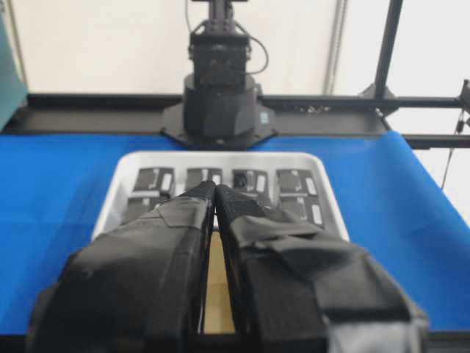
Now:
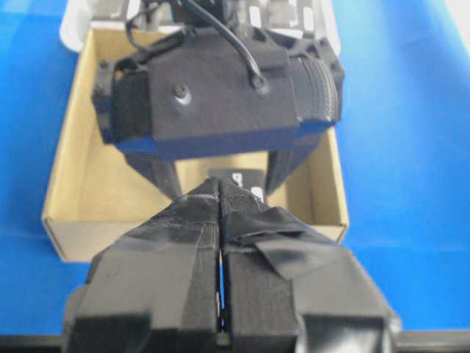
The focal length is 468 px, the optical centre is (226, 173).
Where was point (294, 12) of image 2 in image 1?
[303, 209]
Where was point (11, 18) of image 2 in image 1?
[48, 227]
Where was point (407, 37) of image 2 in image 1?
[413, 225]
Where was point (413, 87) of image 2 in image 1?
[427, 272]
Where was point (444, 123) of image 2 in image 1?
[465, 305]
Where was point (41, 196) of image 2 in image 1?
out of view
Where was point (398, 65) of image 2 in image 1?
[409, 251]
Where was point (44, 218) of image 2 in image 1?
out of view
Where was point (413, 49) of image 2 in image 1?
[420, 236]
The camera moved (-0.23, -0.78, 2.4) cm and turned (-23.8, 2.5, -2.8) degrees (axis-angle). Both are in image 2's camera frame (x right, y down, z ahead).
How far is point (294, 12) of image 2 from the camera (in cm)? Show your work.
Same point in image 1: (303, 209)
Lens distortion: small
Corrected for the turn = (303, 209) rotated by (23.8, -2.5, 2.8) degrees = (289, 12)
Shift in x = 289 − 294 = -5 px, too small to triangulate
Depth by eye ≈ 47.5 cm
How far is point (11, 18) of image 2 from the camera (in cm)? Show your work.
Same point in image 1: (48, 227)
Lens distortion: small
Corrected for the turn = (48, 227) rotated by (23.8, -2.5, 2.8) degrees = (18, 17)
Shift in x = 18 − 11 = 7 px, too small to triangulate
Depth by eye ≈ 51.6 cm
